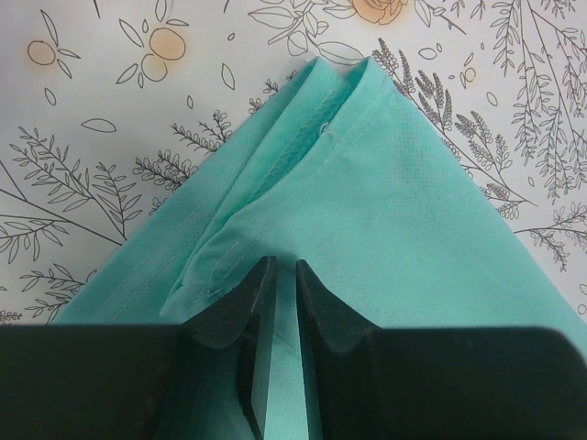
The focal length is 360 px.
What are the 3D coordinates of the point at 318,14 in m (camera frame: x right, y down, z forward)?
(0.013, -0.084, 0.143)

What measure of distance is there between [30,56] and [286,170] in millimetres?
98

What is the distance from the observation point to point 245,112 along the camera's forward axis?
14.1cm

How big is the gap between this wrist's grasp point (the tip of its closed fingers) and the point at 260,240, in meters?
0.014

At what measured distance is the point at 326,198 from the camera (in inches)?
6.08

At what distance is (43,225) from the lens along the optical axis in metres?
0.130

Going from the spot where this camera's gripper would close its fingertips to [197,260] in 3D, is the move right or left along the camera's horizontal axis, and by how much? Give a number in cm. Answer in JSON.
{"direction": "left", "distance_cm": 3.4}

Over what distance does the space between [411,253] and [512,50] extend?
0.105m

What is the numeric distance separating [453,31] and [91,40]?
0.148 meters

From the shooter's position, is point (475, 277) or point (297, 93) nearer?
point (297, 93)

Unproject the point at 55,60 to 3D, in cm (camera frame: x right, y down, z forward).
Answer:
(-8.0, -5.7, 12.4)

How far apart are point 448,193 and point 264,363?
0.112 meters

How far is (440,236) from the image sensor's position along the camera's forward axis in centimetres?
16.7

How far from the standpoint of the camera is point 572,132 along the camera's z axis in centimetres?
18.0

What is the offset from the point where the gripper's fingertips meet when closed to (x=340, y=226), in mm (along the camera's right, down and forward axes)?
(25, -16, 8)

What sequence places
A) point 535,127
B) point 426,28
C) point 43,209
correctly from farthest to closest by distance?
1. point 535,127
2. point 426,28
3. point 43,209

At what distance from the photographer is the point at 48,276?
13.3cm

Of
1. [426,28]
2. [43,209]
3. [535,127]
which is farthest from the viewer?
[535,127]

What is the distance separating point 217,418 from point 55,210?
111 millimetres

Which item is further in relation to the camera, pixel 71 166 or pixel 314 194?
pixel 314 194

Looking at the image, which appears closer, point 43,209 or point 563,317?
point 43,209

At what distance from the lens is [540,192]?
181mm

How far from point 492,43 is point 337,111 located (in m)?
0.083

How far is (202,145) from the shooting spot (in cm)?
13.9

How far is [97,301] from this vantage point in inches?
5.44

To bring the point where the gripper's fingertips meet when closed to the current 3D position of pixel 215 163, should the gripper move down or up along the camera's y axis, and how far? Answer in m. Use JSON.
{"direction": "up", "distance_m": 0.041}

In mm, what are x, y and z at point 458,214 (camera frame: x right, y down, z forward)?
(80, -4, 167)
